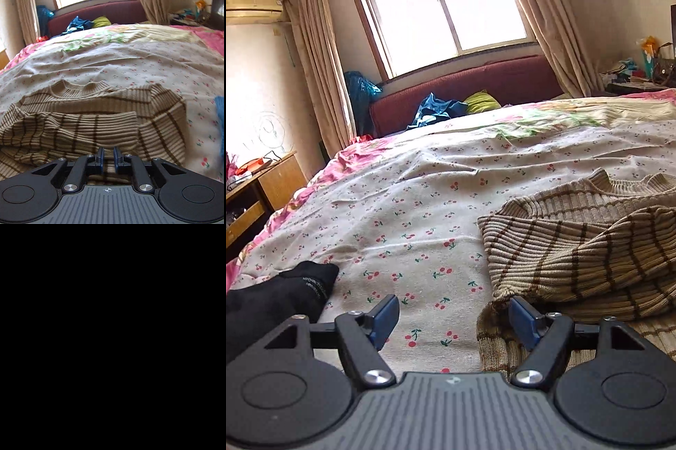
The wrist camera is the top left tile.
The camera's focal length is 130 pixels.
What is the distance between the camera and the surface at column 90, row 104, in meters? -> The depth is 0.227 m.
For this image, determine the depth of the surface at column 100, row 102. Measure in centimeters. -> Its depth is about 22.6 cm.
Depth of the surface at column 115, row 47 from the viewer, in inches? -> About 17.4 in.
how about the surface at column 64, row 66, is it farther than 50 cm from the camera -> No.
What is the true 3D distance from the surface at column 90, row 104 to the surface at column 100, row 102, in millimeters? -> Roughly 18 mm in a straight line.
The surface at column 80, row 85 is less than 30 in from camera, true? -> Yes.
